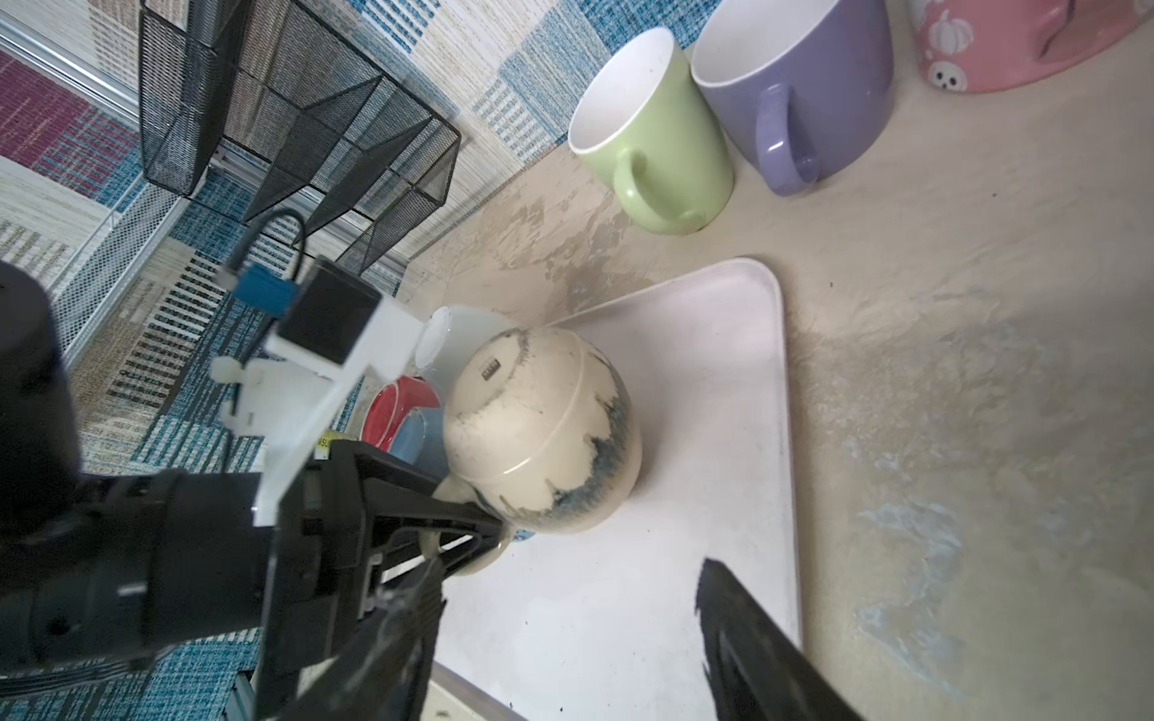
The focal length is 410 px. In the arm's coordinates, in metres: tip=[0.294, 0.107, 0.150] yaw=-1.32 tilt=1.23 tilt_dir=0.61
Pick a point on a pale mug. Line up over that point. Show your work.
Pale mug: at (461, 337)
Spot straight below the gripper: (793, 626)
Error right in the image ≈ -0.148 m
Error up in the image ≈ 0.168 m
Image right, in the arm's axes = (cos(yaw), sin(yaw)) = (cos(-1.32), sin(-1.32)) = (0.248, -0.969)
Image up, in the arm's axes = (-sin(yaw), cos(yaw)) = (0.969, 0.248)
Move = error right × image right + error up × image up = -0.148 × (0.248, -0.969) + 0.168 × (0.969, 0.248) = (0.126, 0.185) m
Target = tip + move = (0.294, 0.107) + (0.126, 0.185) = (0.420, 0.292) m
Distance to move = √(0.126² + 0.185²) = 0.224 m
Lined up before the move (within 0.02 m)? 0.224 ≥ 0.02, so no
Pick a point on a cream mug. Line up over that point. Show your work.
Cream mug: at (543, 430)
Spot straight below the gripper: (793, 626)
Error right in the image ≈ -0.055 m
Error up in the image ≈ 0.069 m
Image right, in the arm's axes = (cos(yaw), sin(yaw)) = (cos(-1.32), sin(-1.32)) = (0.248, -0.969)
Image up, in the arm's axes = (-sin(yaw), cos(yaw)) = (0.969, 0.248)
Move = error right × image right + error up × image up = -0.055 × (0.248, -0.969) + 0.069 × (0.969, 0.248) = (0.053, 0.070) m
Target = tip + move = (0.294, 0.107) + (0.053, 0.070) = (0.347, 0.177) m
Distance to move = √(0.053² + 0.070²) = 0.088 m
Lined up before the move (within 0.02 m)? 0.088 ≥ 0.02, so no
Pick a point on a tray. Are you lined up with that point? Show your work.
Tray: at (719, 374)
Spot straight below the gripper: (793, 626)
Error right in the image ≈ -0.006 m
Error up in the image ≈ 0.121 m
Image right, in the arm's axes = (cos(yaw), sin(yaw)) = (cos(-1.32), sin(-1.32)) = (0.248, -0.969)
Image up, in the arm's axes = (-sin(yaw), cos(yaw)) = (0.969, 0.248)
Move = error right × image right + error up × image up = -0.006 × (0.248, -0.969) + 0.121 × (0.969, 0.248) = (0.116, 0.036) m
Target = tip + move = (0.294, 0.107) + (0.116, 0.036) = (0.410, 0.143) m
Distance to move = √(0.116² + 0.036²) = 0.121 m
Lined up (within 0.02 m)? 0.121 ≥ 0.02, so no
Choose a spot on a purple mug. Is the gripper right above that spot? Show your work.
Purple mug: at (800, 82)
Spot straight below the gripper: (793, 626)
Error right in the image ≈ 0.090 m
Error up in the image ≈ 0.199 m
Image right, in the arm's axes = (cos(yaw), sin(yaw)) = (cos(-1.32), sin(-1.32)) = (0.248, -0.969)
Image up, in the arm's axes = (-sin(yaw), cos(yaw)) = (0.969, 0.248)
Move = error right × image right + error up × image up = 0.090 × (0.248, -0.969) + 0.199 × (0.969, 0.248) = (0.215, -0.038) m
Target = tip + move = (0.294, 0.107) + (0.215, -0.038) = (0.509, 0.069) m
Distance to move = √(0.215² + (-0.038)²) = 0.218 m
Lined up (within 0.02 m)? 0.218 ≥ 0.02, so no
